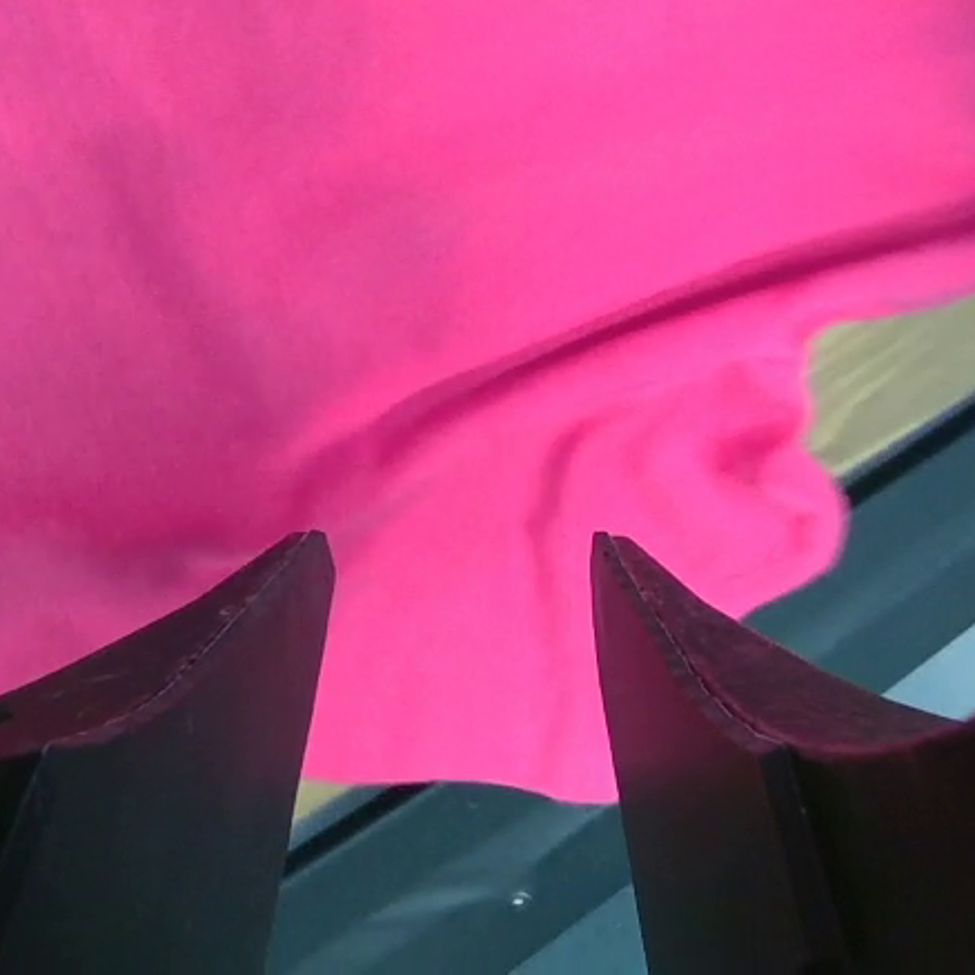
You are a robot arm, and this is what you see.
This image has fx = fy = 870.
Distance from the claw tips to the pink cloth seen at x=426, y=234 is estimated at 7 centimetres.
